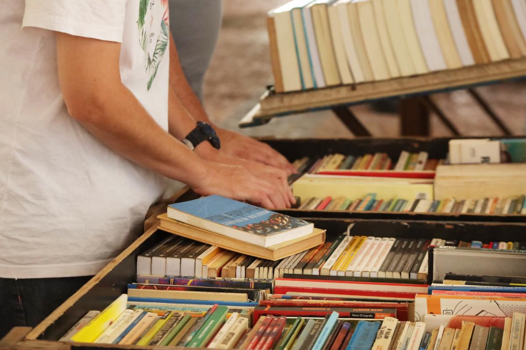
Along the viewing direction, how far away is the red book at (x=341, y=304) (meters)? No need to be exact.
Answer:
The depth is 1.44 meters.
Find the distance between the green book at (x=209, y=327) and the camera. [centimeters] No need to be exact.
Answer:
Its depth is about 135 centimeters.
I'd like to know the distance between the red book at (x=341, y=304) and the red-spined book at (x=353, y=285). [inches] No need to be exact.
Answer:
Best guess: 3 inches.
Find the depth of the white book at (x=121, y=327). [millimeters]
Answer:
Around 1362 millimeters.
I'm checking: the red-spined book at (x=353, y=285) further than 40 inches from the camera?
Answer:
Yep
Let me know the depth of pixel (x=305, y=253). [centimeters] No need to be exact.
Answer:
Approximately 162 centimeters.
